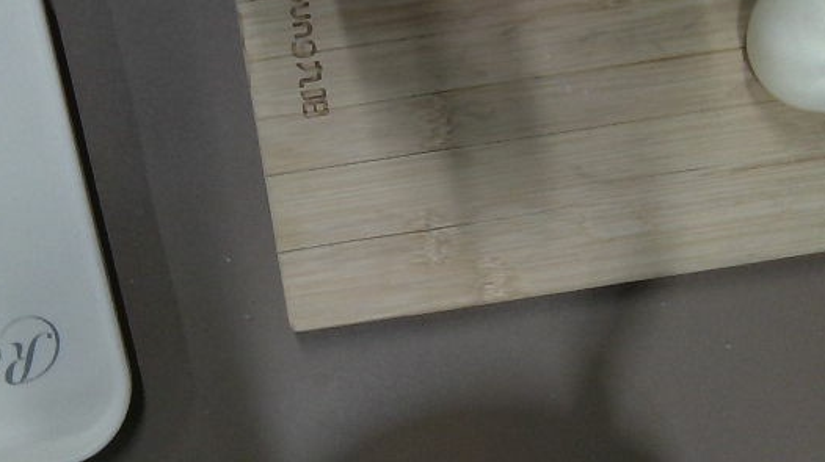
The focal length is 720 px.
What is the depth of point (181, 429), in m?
0.314
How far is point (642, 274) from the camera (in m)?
0.293
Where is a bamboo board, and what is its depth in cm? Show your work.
Location: (485, 154)
Opposite edges: (254, 108), (791, 108)
Size in pixels = 791 - 254 = 537 px
True size ~ 21.1 cm
Depth = focal length * true size / size in pixels = 720 * 21.1 / 537 = 28.3 cm
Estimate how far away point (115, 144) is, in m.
0.300
